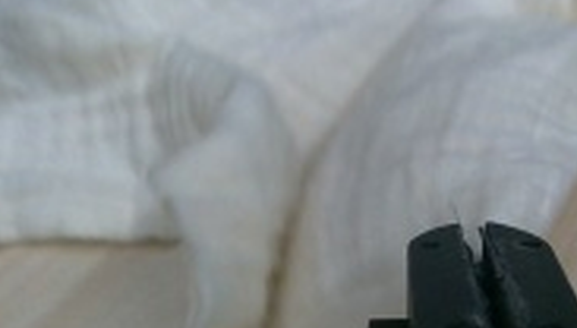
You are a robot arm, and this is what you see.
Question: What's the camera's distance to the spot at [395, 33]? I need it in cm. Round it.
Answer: 22

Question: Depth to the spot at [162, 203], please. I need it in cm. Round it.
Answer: 19

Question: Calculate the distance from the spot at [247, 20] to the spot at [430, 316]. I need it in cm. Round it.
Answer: 16

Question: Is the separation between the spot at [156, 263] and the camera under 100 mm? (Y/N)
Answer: N.

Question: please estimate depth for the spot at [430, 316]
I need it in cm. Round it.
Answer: 8

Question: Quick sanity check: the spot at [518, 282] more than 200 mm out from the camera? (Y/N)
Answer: N.

